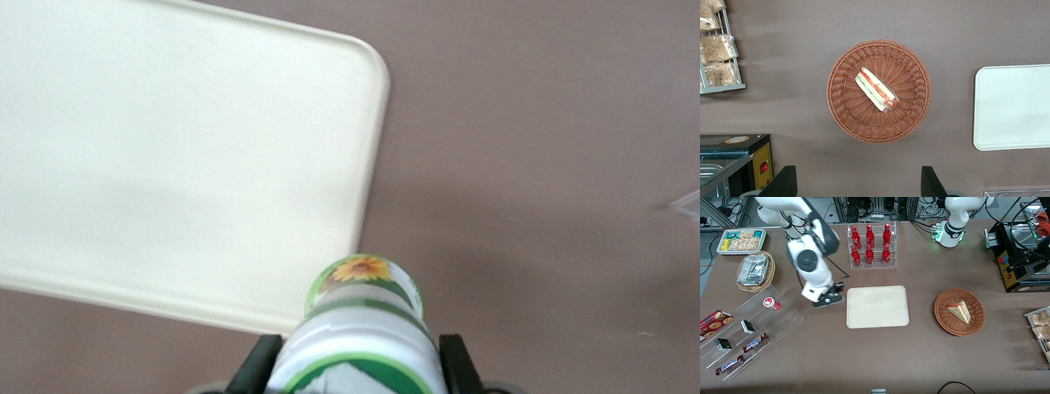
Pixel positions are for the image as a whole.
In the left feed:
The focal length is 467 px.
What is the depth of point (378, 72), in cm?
37.6
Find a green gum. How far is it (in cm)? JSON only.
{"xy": [355, 383], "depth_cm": 12.2}
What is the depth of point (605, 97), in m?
0.390
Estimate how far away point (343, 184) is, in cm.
39.8
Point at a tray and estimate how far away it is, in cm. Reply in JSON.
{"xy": [169, 153], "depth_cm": 39.0}
